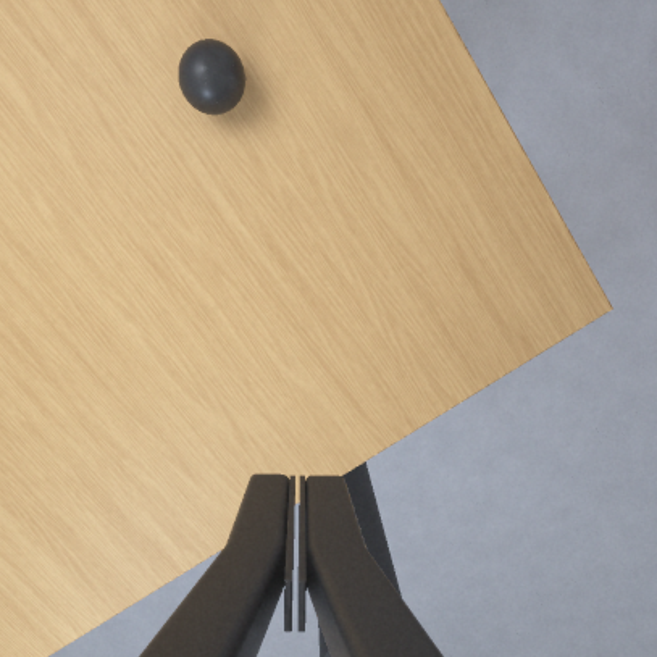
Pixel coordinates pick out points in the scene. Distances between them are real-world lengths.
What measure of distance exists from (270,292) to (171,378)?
0.106 meters

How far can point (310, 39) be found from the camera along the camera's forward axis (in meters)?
0.314

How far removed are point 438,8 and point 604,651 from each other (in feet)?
5.924

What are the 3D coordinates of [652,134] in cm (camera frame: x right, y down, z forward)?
(71.9, -43.1, 111.1)

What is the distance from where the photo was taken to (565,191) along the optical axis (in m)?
1.128

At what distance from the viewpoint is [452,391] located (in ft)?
1.245

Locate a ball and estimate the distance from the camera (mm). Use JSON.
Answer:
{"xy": [212, 76], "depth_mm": 277}

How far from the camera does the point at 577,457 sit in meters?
1.296

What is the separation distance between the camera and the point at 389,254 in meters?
0.351

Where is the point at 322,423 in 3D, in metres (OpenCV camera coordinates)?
(-0.006, 0.078, 0.380)

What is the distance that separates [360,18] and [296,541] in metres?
1.292

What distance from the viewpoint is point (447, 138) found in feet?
1.096

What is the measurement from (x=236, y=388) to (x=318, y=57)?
24.5cm

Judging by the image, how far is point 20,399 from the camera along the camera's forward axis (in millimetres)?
359

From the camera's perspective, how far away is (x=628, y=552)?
1.377 m
